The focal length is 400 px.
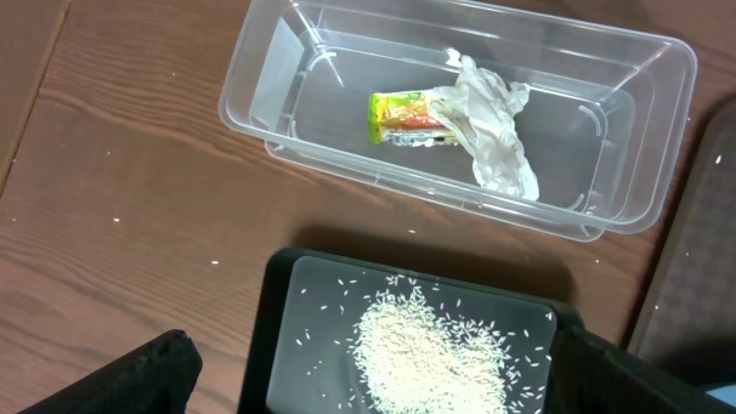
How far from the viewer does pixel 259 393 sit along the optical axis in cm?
37.3

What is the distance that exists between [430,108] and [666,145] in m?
0.17

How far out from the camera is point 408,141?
1.204ft

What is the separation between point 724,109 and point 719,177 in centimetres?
5.9

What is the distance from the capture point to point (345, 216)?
391 mm

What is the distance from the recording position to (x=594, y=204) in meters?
0.35

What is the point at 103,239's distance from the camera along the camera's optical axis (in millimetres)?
442

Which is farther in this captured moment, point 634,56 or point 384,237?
point 384,237

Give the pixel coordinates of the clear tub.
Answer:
[270,90]

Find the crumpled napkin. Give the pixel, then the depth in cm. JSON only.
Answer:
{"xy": [494, 130], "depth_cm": 31.5}

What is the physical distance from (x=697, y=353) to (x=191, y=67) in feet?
1.84

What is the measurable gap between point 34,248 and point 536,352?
55.7 centimetres

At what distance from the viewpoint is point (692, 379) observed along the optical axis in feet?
1.04

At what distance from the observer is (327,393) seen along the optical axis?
370mm

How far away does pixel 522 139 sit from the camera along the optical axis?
1.195ft

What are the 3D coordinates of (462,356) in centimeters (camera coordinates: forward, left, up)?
(35.0, -8.4, -13.4)

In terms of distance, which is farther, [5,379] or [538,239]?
[5,379]

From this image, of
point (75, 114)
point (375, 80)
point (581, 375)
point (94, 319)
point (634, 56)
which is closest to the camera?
point (581, 375)

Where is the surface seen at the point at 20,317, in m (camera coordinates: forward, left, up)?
(0.453, 0.404, -0.128)
